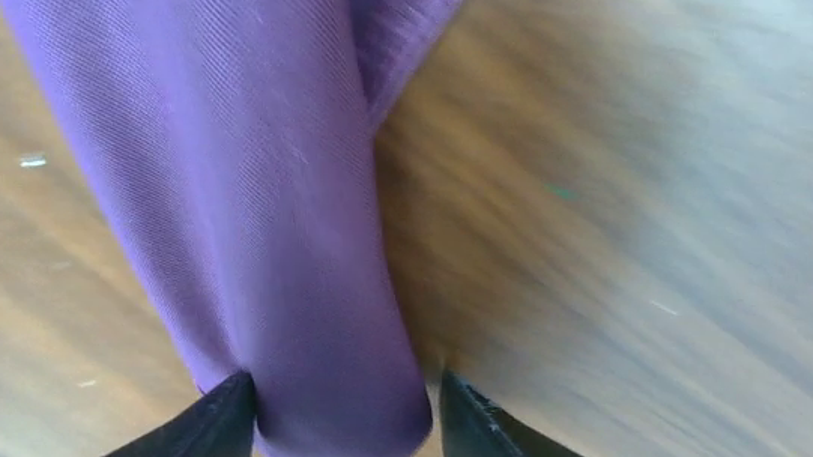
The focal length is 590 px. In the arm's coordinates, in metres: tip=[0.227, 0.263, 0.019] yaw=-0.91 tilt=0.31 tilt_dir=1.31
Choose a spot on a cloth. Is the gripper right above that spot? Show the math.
Cloth: pixel (221, 81)
Spot straight below the gripper: (346, 387)
Gap right in the image ≈ -0.019 m
Gap up in the image ≈ 0.075 m
Image right, in the arm's axes = (cos(yaw), sin(yaw)) = (cos(-0.91), sin(-0.91)) = (0.614, -0.790)
Image up, in the arm's axes = (-sin(yaw), cos(yaw)) = (0.790, 0.614)
Move = gap right * image right + gap up * image up = -0.019 * (0.614, -0.790) + 0.075 * (0.790, 0.614) = (0.048, 0.061) m
Goal = tip + move = (0.227, 0.263) + (0.048, 0.061) = (0.275, 0.324) m
Length of the move = sqrt(0.048^2 + 0.061^2) = 0.078 m
Lined up (within 0.02 m)? 0.078 >= 0.02, so no
